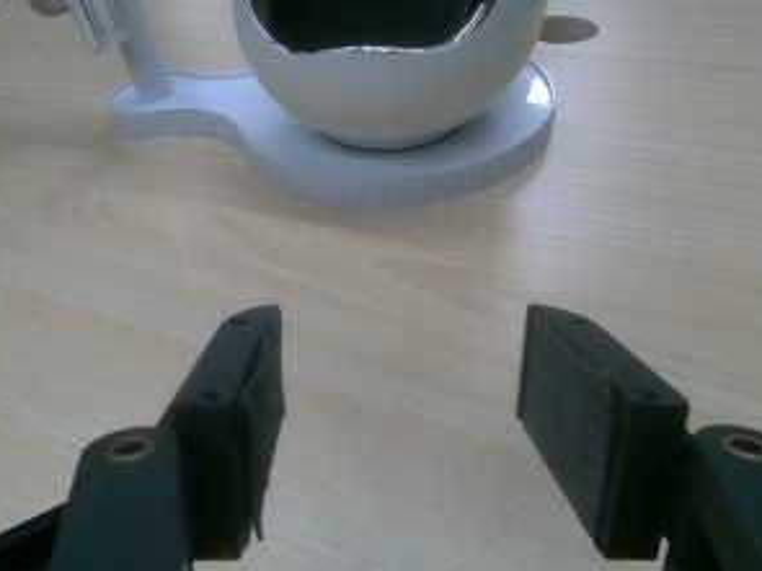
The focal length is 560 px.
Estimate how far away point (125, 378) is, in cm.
20.2
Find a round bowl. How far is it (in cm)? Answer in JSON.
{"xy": [383, 71], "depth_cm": 20.9}
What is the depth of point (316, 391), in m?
0.188
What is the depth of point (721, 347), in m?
0.180
